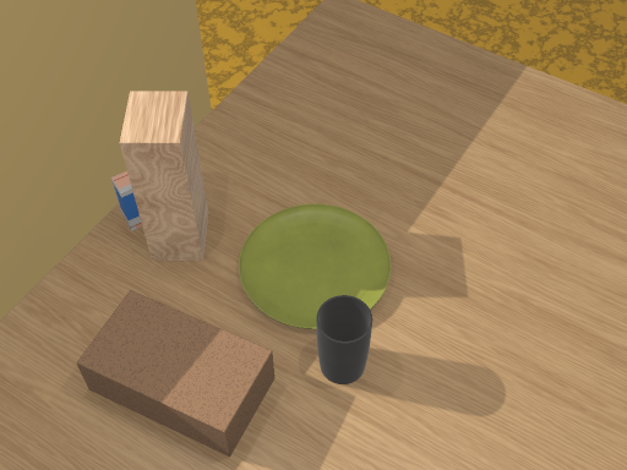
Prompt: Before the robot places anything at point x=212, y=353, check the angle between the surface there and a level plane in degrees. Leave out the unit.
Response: 0

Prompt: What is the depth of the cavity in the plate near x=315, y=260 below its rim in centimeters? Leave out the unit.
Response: 1

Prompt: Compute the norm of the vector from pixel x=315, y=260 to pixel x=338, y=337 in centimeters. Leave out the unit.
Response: 11

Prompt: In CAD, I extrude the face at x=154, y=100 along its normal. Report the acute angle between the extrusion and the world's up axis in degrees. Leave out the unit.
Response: 0

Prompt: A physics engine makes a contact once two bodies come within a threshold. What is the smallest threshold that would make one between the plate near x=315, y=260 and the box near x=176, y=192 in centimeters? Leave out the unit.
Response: 4

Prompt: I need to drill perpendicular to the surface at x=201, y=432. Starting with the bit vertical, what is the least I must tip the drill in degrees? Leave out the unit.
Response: 90

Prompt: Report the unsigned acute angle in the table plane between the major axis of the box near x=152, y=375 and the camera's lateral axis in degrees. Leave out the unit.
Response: 26

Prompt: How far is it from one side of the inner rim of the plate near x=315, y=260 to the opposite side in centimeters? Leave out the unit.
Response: 17

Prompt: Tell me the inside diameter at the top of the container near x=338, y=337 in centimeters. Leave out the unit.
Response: 5

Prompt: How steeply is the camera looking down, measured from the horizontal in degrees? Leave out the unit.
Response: 53

